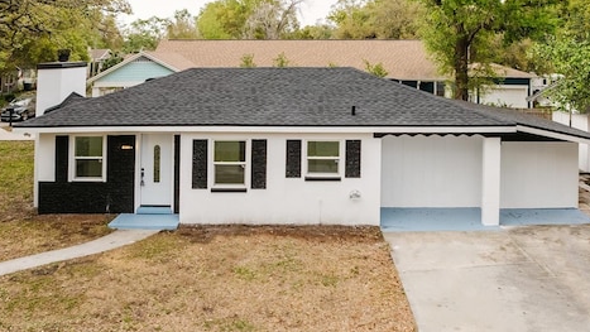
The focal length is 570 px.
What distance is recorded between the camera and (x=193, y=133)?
15.0m

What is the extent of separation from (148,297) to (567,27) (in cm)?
2079

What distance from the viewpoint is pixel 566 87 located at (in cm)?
2034

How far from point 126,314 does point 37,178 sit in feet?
26.5

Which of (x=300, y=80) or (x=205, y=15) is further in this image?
(x=205, y=15)

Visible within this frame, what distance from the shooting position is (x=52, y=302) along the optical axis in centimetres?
1029

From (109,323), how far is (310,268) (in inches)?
167

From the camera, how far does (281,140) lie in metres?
15.2

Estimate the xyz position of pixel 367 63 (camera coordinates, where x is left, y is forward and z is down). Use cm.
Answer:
(-445, 3536, -632)

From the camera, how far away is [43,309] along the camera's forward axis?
9.98 metres

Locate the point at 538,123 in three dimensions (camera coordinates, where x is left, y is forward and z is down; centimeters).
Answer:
(-713, 1666, -126)

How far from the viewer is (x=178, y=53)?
4007cm

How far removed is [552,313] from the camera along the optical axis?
9.87 m

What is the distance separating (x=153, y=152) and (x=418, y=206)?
7778mm

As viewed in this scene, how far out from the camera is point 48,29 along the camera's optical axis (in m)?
19.7

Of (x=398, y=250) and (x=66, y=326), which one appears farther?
(x=398, y=250)

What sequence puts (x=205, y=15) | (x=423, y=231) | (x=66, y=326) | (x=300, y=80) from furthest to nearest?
(x=205, y=15) → (x=300, y=80) → (x=423, y=231) → (x=66, y=326)

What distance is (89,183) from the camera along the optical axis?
16.1 meters

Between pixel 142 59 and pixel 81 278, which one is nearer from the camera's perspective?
pixel 81 278

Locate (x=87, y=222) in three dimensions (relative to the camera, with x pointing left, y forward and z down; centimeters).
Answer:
(553, 1543, 152)

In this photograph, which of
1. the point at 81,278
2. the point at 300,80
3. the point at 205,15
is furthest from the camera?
the point at 205,15

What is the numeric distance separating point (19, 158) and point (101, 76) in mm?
9178

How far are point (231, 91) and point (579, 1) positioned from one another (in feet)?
59.9
